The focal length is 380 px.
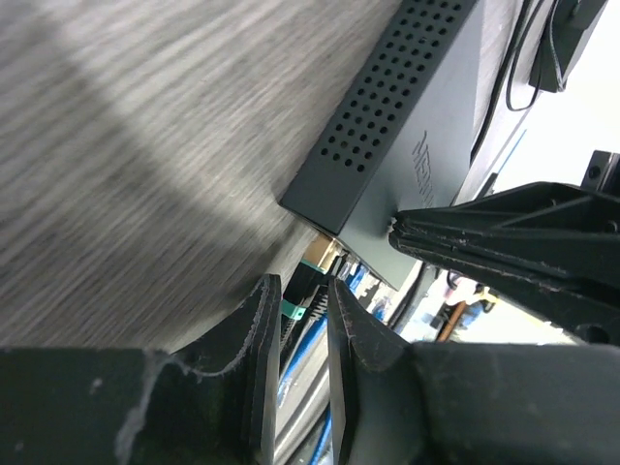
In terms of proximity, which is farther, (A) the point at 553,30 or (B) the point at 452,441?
(A) the point at 553,30

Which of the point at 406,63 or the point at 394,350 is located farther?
the point at 406,63

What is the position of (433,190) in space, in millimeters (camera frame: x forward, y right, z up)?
(205, 66, 24)

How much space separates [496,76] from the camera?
1.050 ft

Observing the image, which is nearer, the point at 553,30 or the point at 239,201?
the point at 239,201

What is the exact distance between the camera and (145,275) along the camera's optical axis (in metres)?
0.10

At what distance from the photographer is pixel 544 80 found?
44.4 centimetres

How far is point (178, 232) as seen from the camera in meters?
0.10

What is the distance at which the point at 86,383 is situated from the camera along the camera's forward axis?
0.104 feet

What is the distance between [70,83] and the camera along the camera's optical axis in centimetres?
6.2

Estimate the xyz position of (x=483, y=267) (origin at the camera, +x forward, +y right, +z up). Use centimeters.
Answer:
(14.7, 6.7, -1.3)

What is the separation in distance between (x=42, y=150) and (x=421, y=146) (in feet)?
0.42

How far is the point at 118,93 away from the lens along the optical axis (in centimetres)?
7.0

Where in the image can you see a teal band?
(290,310)

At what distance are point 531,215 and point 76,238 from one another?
160mm

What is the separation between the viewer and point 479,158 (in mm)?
439

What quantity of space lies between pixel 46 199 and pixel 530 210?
0.19m
